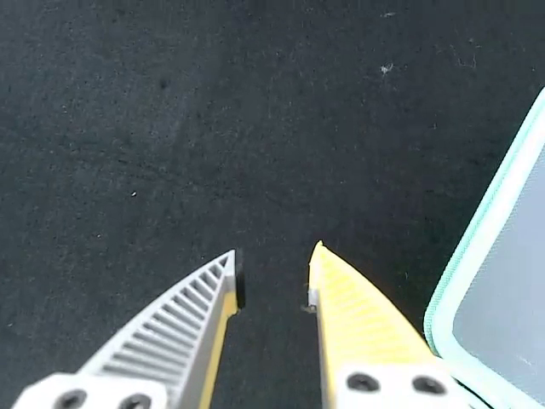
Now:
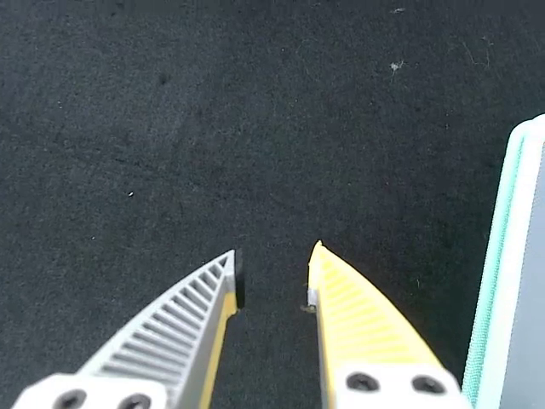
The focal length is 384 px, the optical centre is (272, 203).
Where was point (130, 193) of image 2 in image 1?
[133, 193]
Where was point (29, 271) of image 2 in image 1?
[38, 267]
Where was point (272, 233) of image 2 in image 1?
[268, 230]
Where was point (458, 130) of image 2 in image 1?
[445, 130]
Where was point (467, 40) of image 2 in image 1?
[454, 43]
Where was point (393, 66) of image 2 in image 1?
[383, 69]
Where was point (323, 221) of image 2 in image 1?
[316, 217]
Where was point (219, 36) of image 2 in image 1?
[216, 41]
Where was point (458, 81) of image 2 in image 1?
[445, 82]
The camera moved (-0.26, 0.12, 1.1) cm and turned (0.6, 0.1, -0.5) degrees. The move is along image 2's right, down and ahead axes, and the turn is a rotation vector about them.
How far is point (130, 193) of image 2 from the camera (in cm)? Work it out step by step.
Match in image 1: (133, 193)
Lens distortion: small
With the camera's turn undone = (133, 193) rotated by (-0.6, -0.1, 0.5) degrees = (132, 196)
Shift in y = 196 - 193 = 3 px, too small to triangulate
Estimated depth ≈ 20.5 cm
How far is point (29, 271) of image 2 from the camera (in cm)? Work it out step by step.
Match in image 1: (38, 267)
Lens distortion: small
With the camera's turn undone = (38, 267) rotated by (-0.6, -0.1, 0.5) degrees = (36, 269)
Shift in x = 36 - 29 = 7 px, too small to triangulate
Estimated depth ≈ 19.4 cm
